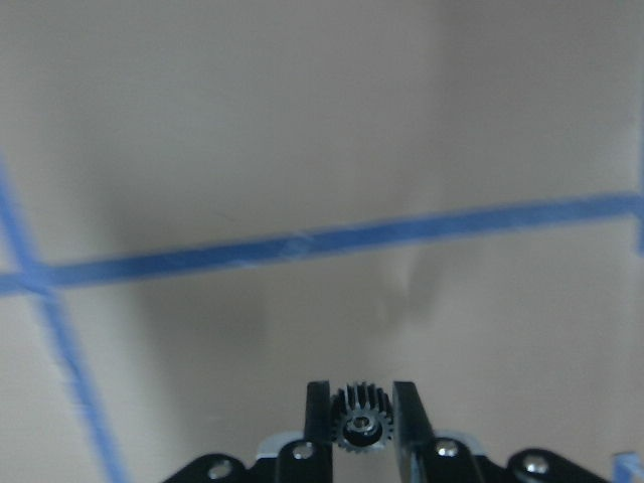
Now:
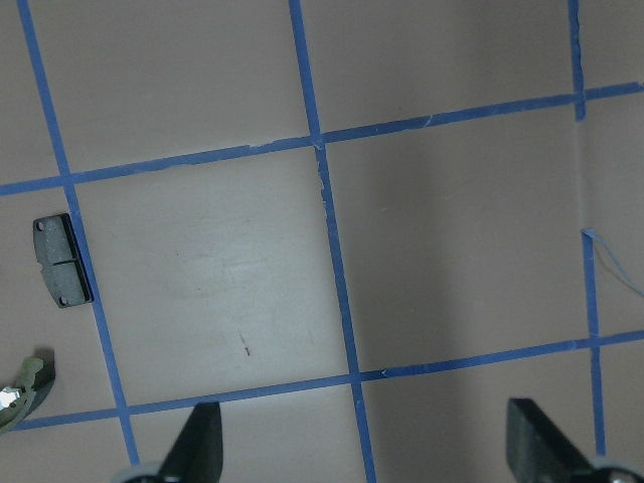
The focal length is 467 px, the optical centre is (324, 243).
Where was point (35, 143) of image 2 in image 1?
out of view
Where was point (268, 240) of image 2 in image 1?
hidden
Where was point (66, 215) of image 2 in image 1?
out of view
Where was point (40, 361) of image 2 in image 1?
out of view
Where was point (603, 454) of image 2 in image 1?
out of view
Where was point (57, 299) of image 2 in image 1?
out of view
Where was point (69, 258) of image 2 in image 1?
out of view
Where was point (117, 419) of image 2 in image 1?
out of view
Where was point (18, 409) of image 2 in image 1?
out of view
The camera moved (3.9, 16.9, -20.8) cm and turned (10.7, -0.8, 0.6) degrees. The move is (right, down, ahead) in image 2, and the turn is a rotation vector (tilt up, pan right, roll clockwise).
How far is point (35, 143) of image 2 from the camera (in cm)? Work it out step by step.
Same point in image 1: out of view, so can't triangulate
Depth by eye ≈ 43.5 cm
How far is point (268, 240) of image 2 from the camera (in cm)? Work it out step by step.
Same point in image 1: hidden, so can't triangulate
Depth by eye ≈ 45.0 cm
